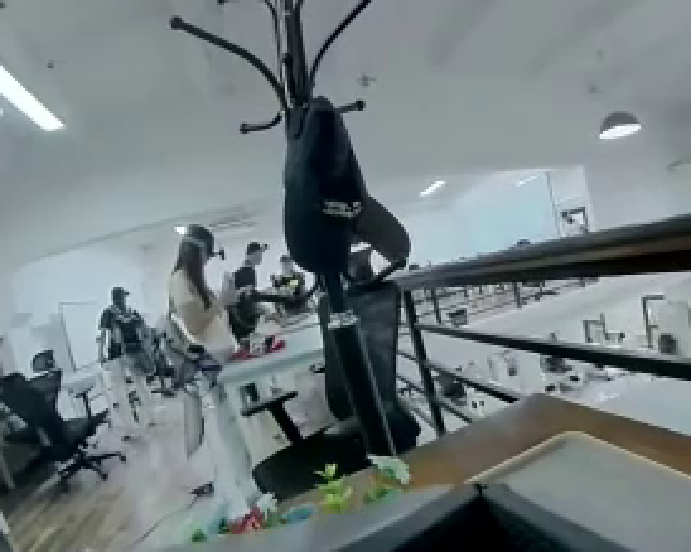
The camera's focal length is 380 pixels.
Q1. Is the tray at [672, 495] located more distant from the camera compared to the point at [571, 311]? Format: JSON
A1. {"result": false}

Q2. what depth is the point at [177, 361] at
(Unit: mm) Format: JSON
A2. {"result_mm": 2223}

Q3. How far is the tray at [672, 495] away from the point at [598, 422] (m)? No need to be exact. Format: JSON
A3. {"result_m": 0.23}

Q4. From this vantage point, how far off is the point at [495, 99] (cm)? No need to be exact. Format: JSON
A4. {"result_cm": 422}

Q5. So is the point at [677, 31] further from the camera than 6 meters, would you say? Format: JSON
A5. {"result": false}

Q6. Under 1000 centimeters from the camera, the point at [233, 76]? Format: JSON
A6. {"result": true}

